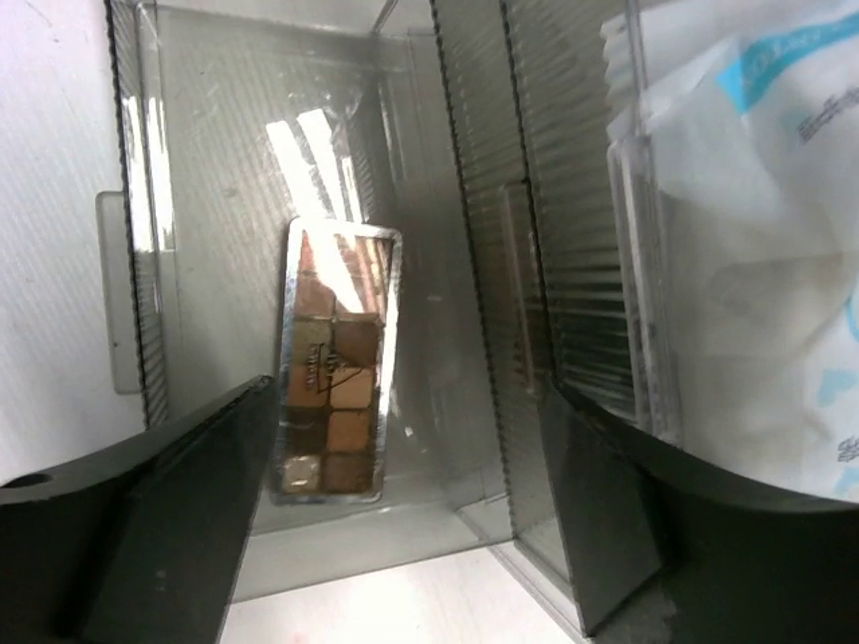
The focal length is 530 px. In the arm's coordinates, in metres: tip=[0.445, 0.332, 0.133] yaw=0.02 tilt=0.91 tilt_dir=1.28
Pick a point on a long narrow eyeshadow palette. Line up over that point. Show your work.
Long narrow eyeshadow palette: pixel (337, 364)
Spot straight below the gripper: (337, 357)
Gap right in the image ≈ 0.000 m
Gap up in the image ≈ -0.004 m
Image right, in the arm's axes = (cos(yaw), sin(yaw)) = (cos(0.02), sin(0.02)) = (1.000, 0.020)
Image up, in the arm's axes = (-sin(yaw), cos(yaw)) = (-0.020, 1.000)
Move = gap right × image right + gap up × image up = 0.000 × (1.000, 0.020) + (-0.004) × (-0.020, 1.000) = (0.000, -0.004) m
Target = tip + move = (0.445, 0.332) + (0.000, -0.004) = (0.445, 0.328) m
Distance to move = √(0.000² + (-0.004)²) = 0.004 m
Lined up to begin with (within 0.02 m)? 0.004 < 0.02, so yes
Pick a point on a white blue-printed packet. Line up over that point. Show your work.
White blue-printed packet: pixel (752, 228)
Spot straight below the gripper: (337, 357)
Gap right in the image ≈ 0.052 m
Gap up in the image ≈ 0.039 m
Image right, in the arm's axes = (cos(yaw), sin(yaw)) = (cos(0.02), sin(0.02)) = (1.000, 0.020)
Image up, in the arm's axes = (-sin(yaw), cos(yaw)) = (-0.020, 1.000)
Move = gap right × image right + gap up × image up = 0.052 × (1.000, 0.020) + 0.039 × (-0.020, 1.000) = (0.051, 0.040) m
Target = tip + move = (0.445, 0.332) + (0.051, 0.040) = (0.496, 0.372) m
Distance to move = √(0.051² + 0.040²) = 0.065 m
Lined up to begin with (within 0.02 m)? 0.065 ≥ 0.02, so no
